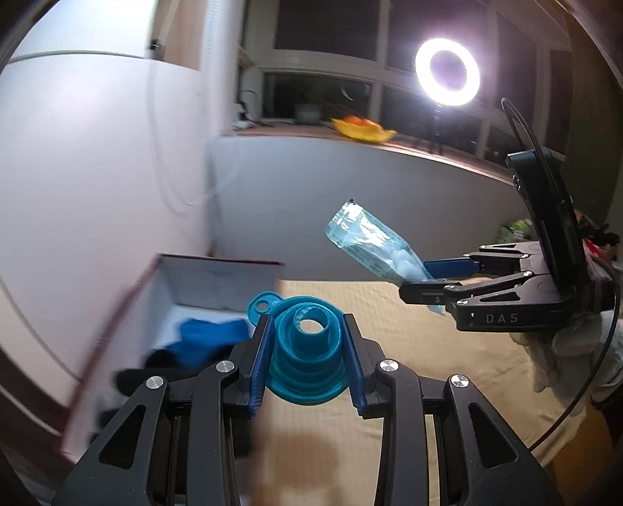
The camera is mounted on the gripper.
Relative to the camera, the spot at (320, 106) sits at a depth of 106 centimetres.
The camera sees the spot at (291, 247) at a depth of 80 centimetres.
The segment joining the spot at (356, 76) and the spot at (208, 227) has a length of 115 centimetres.
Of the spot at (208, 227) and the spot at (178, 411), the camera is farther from the spot at (208, 227).
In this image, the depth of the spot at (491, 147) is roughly 125 centimetres.
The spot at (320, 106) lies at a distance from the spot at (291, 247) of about 81 centimetres.
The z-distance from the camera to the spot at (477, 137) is 124 centimetres.
